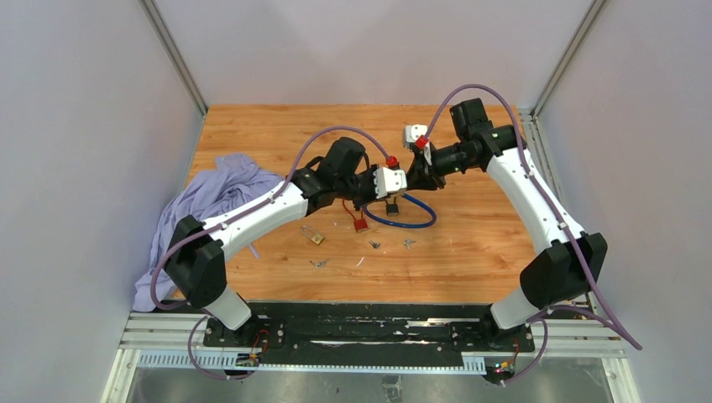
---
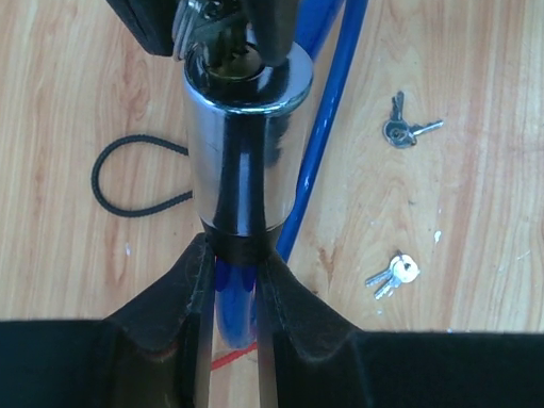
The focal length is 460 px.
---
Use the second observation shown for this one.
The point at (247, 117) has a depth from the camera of 0.084 metres.
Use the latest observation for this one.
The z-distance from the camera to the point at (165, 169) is 0.339 metres.
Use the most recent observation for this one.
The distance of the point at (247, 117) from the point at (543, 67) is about 0.271 metres.
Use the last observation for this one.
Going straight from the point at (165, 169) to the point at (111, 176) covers 0.046 metres.
